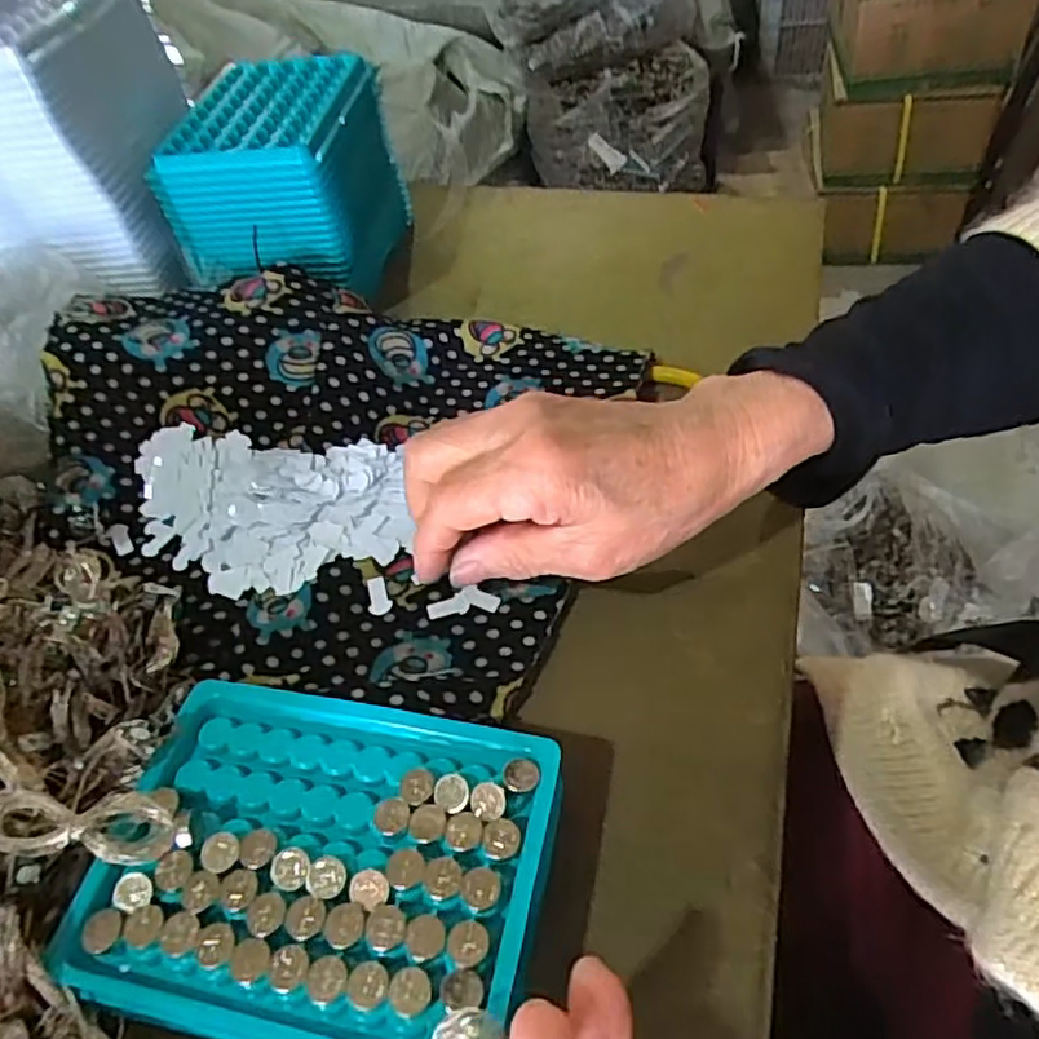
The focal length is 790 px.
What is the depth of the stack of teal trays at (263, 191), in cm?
46.6
